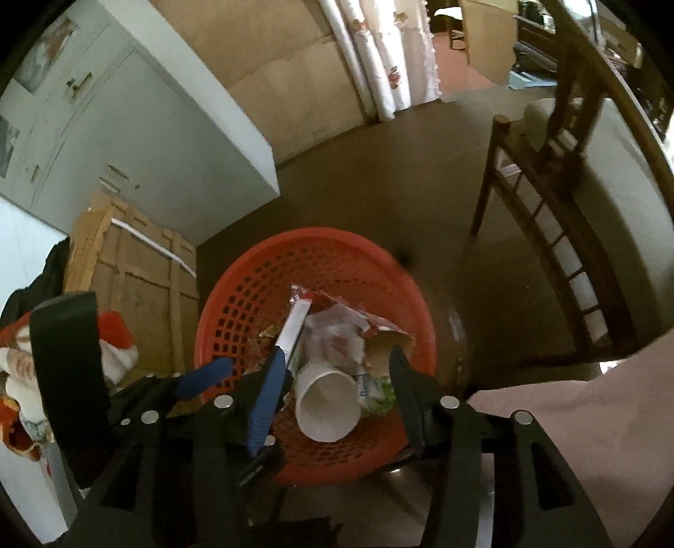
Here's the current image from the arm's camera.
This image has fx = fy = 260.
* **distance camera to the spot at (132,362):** 51.4 cm
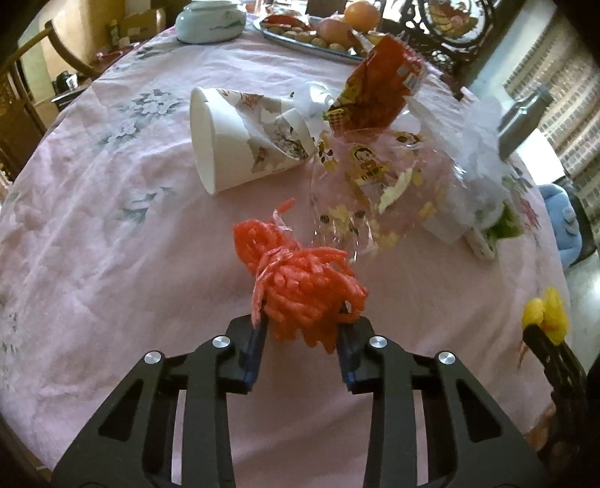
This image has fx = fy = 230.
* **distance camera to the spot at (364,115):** 15.8 cm
